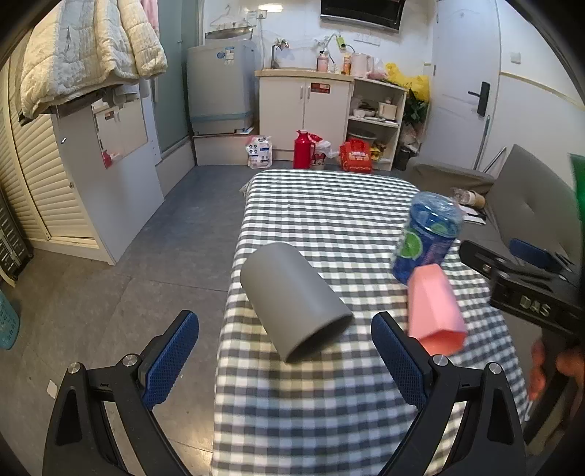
Question: If you scatter-plot the objects' pixel coordinates on matplotlib's default y-up axes without inverting them, which of the bottle located at [433, 227] or the red flask is plotted lower?
Answer: the red flask

Question: To place a cup beside the bottle located at [433, 227] on the side away from the gray cup located at [301, 314], should it go right or left of the bottle located at [433, 227] in the image?
Answer: right

Question: I want a half-size crop that excludes the pink cup located at [435, 319]. Which half do I discard, left or right?
Answer: right

Question: In a top-to-bottom list of what's in the photo, would the gray cup located at [301, 314] be placed after the bottle located at [433, 227]?
Answer: yes

Question: If the gray cup located at [301, 314] is dragged toward the bottle located at [433, 227], which side of the gray cup located at [301, 314] trails, left or right?
Answer: left

Question: If you crop this photo a little at a time from the bottom edge, which of the gray cup located at [301, 314] or the red flask gets cut off first?
Answer: the gray cup

